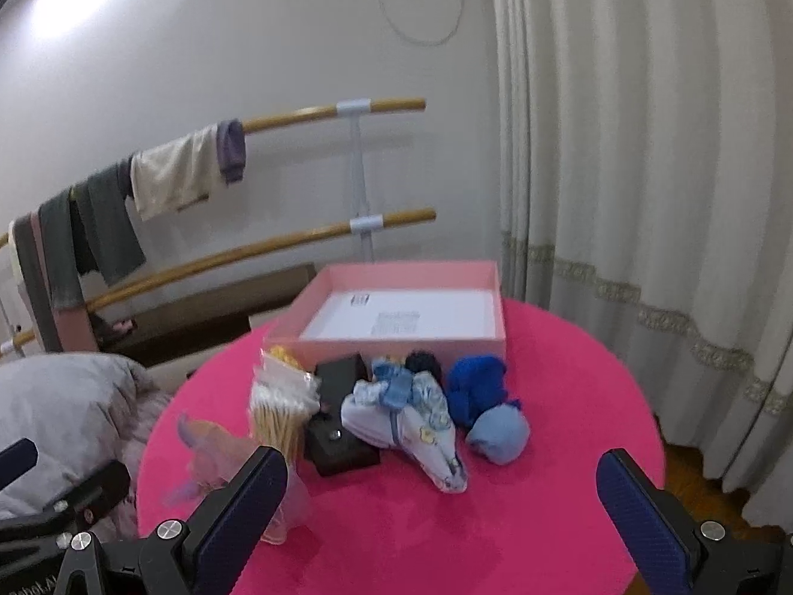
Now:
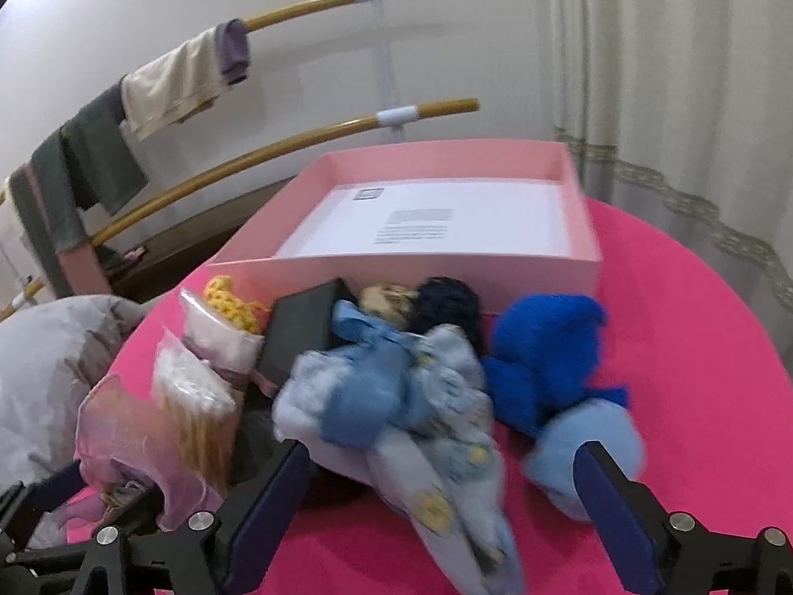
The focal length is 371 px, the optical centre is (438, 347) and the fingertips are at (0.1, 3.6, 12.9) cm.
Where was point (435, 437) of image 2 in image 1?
[424, 412]
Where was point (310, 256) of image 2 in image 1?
[328, 339]
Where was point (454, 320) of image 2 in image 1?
[428, 370]
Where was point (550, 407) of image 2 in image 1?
[477, 410]
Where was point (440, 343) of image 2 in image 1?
[423, 377]
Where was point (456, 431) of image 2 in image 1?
[433, 410]
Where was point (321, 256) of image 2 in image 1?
[337, 339]
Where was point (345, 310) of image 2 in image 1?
[375, 362]
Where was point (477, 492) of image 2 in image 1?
[445, 435]
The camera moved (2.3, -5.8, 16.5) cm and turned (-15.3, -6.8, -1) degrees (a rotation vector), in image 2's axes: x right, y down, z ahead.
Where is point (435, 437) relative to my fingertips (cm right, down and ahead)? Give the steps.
In image 1: (424, 412)
Lens distortion: small
With the camera's turn undone = (424, 412) rotated by (15.3, 6.8, 1) degrees = (468, 312)
Shift in y = 312 - 437 = -125 px
Pixels from centre = 312 - 347 = -35 px
Depth = (focal length * move down - pixels from centre * move ahead) / shift = (371 * (-5.8) - (-35) * 16.5) / (-125) = (-2151.8 - (-577.5)) / (-125) = -1574.3 / (-125) = 12.6 cm
Right of the camera = (x - centre x) * depth / focal length = (435 - 438) * 12.6 / 371 = -0.1 cm
Down from the camera = (y - centre y) * depth / focal length = (437 - 347) * 12.6 / 371 = 3.1 cm
Offset = (right, down, depth) - fingertips = (-0.1, 3.1, 12.6) - (0.1, 3.6, 12.9) = (-0.2, -0.5, -0.3) cm
If I closed now, would that point be between the fingertips? yes
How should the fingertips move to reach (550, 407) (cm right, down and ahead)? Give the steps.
In image 1: (477, 410)
Lens distortion: small
With the camera's turn undone = (477, 410) rotated by (15.3, 6.8, 1) degrees = (522, 311)
Shift in y = 311 - 407 = -96 px
Pixels from centre = 311 - 347 = -36 px
Depth = (focal length * move down - pixels from centre * move ahead) / shift = (371 * (-5.8) - (-36) * 16.5) / (-96) = (-2151.8 - (-594)) / (-96) = -1557.8 / (-96) = 16.2 cm
Right of the camera ≈ 5.1 cm
Down from the camera ≈ 2.7 cm
Offset = (right, down, depth) - fingertips = (5.1, 2.7, 16.2) - (0.1, 3.6, 12.9) = (5.0, -0.9, 3.3) cm
If I closed now, would that point be between the fingertips? no
